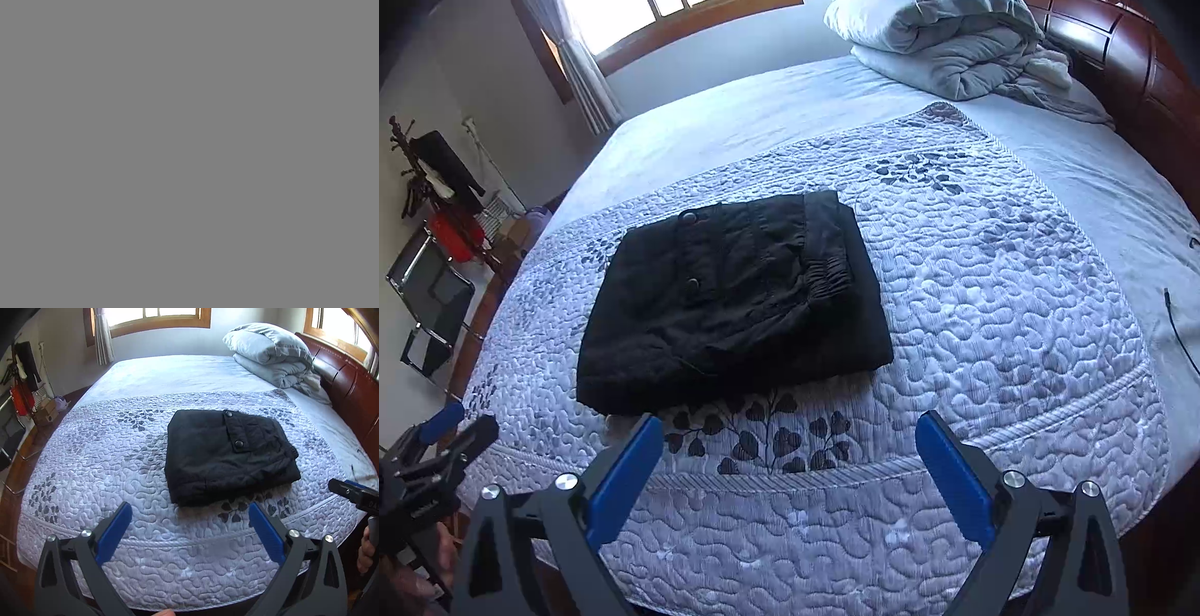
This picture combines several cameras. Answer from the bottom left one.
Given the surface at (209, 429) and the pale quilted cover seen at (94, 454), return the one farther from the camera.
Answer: Farther: the pale quilted cover seen at (94, 454)
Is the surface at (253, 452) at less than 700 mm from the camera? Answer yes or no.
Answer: Yes
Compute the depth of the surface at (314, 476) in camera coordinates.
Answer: Approximately 34.0 cm.
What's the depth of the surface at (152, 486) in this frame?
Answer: About 32.8 cm.
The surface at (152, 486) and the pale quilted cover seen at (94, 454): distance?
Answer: About 23.3 cm, straight-line.
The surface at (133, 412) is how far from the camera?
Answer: It's about 53.1 cm away.
